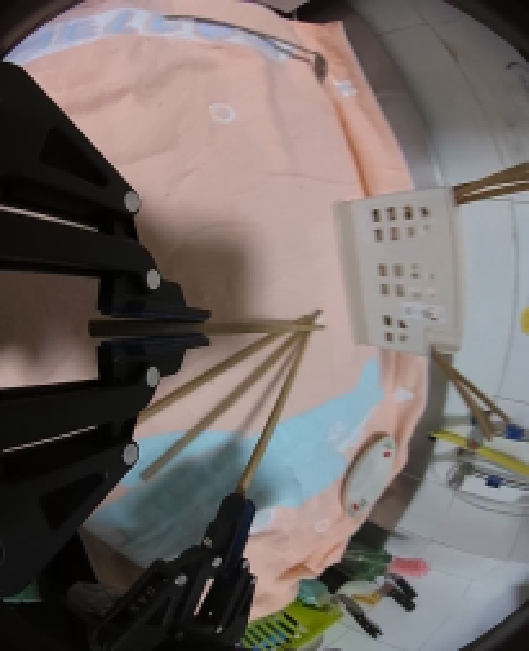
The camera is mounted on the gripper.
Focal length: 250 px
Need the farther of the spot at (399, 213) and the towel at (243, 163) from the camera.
the spot at (399, 213)
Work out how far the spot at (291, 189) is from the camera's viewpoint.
221 millimeters
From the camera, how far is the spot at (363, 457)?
377 millimeters
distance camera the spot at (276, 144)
201 millimeters
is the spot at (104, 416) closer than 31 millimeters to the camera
no
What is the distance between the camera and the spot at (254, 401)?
228 millimeters
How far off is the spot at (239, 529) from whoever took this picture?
117 millimeters
